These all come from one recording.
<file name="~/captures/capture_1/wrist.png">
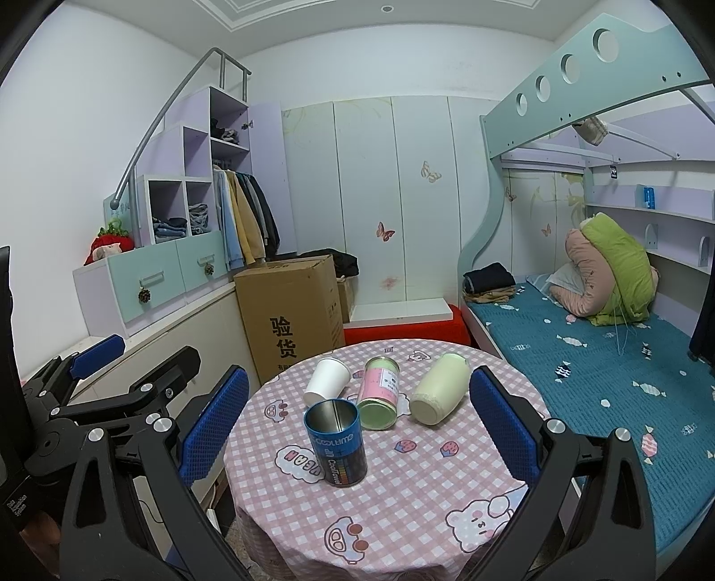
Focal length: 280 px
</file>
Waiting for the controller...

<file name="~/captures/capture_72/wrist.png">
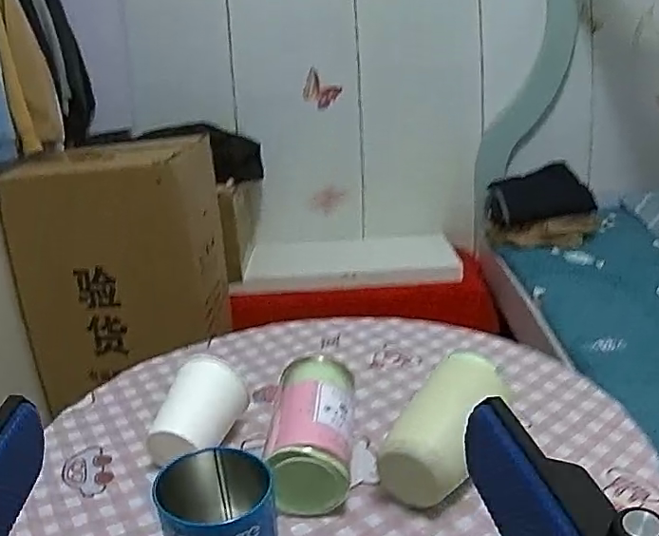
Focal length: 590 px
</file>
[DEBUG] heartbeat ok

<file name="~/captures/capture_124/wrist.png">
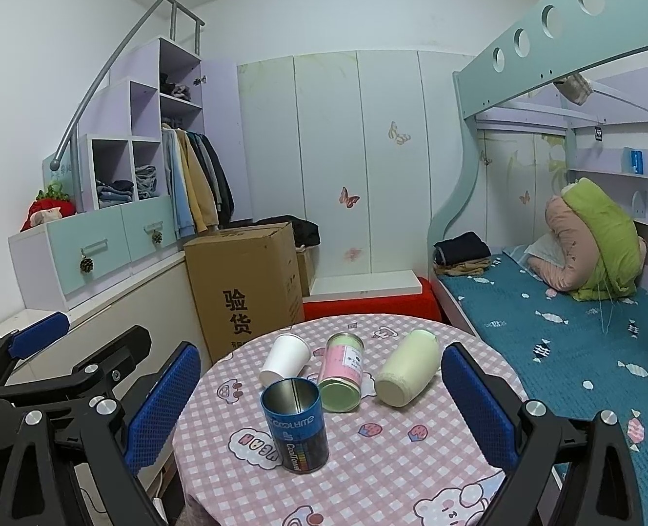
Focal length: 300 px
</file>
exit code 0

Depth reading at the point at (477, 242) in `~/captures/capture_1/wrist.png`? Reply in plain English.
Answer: Around 175.9 centimeters.
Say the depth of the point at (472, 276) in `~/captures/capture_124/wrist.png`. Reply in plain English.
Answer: Around 157.3 centimeters.
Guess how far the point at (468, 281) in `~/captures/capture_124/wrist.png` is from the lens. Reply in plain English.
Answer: Its depth is about 151.8 centimeters.
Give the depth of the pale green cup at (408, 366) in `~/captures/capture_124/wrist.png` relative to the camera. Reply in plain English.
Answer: I'd estimate 40.1 centimeters.
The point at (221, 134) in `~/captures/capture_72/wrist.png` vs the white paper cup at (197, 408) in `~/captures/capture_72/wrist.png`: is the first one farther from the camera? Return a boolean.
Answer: True
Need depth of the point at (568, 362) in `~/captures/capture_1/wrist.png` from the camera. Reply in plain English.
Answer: Looks like 85.6 centimeters.
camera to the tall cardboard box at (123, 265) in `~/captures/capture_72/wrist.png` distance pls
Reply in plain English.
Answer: I'd estimate 122.0 centimeters.
